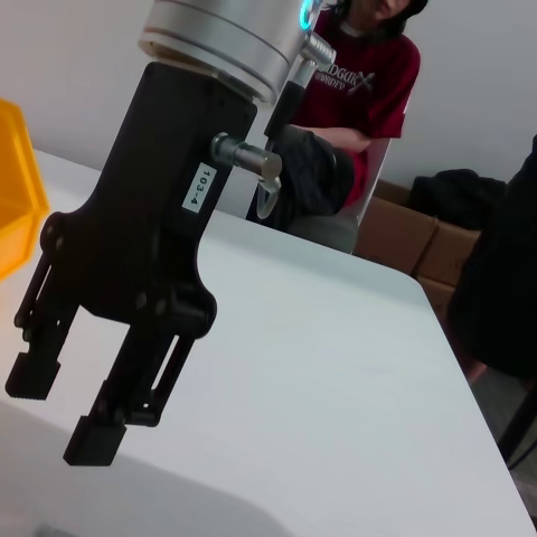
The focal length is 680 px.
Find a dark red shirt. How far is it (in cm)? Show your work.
Pixel: (363, 94)
Edges: (324, 71), (411, 92)
Size in pixels = sqrt((411 - 324)^2 + (92 - 71)^2) = 89 px
Real size ≈ 28.1 cm
Depth = focal length * real size / size in pixels = 680 * 28.1 / 89 = 214.7 cm
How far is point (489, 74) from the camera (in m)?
2.64
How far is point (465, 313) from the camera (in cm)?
146.9
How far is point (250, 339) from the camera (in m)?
0.51
